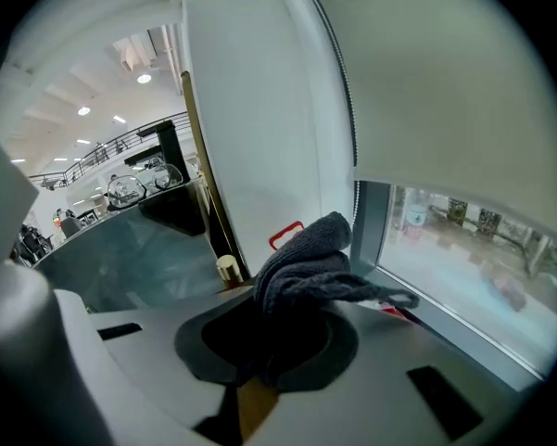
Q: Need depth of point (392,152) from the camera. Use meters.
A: 0.149 meters
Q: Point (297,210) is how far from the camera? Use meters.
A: 0.219 meters
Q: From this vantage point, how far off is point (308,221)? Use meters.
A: 0.237 meters
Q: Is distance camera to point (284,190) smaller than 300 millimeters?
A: yes
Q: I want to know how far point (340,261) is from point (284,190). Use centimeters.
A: 13.4 centimeters
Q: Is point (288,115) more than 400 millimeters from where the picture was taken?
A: no
